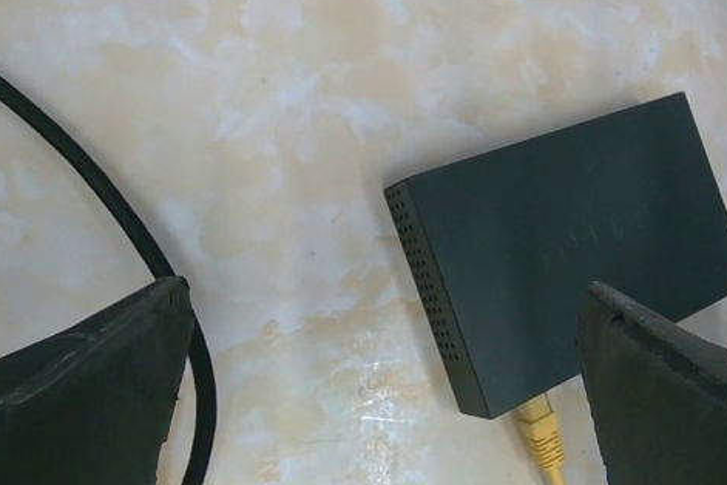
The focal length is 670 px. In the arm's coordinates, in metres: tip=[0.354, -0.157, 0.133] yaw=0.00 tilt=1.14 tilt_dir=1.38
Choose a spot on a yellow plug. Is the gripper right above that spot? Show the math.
Yellow plug: at (536, 417)
Going straight down, the gripper lands at: (261, 329)
Error right in the picture ≈ 0.113 m
Error up in the picture ≈ -0.034 m
Picture right, in the arm's axes = (cos(yaw), sin(yaw)) = (cos(0.00), sin(0.00)) = (1.000, 0.000)
Picture up, in the arm's axes = (-sin(yaw), cos(yaw)) = (0.000, 1.000)
Move = error right × picture right + error up × picture up = 0.113 × (1.000, 0.000) + (-0.034) × (0.000, 1.000) = (0.113, -0.034) m
Goal = tip + move = (0.354, -0.157) + (0.113, -0.034) = (0.467, -0.191) m
Distance to move = √(0.113² + (-0.034)²) = 0.118 m
Lined up (within 0.02 m)? 0.118 ≥ 0.02, so no
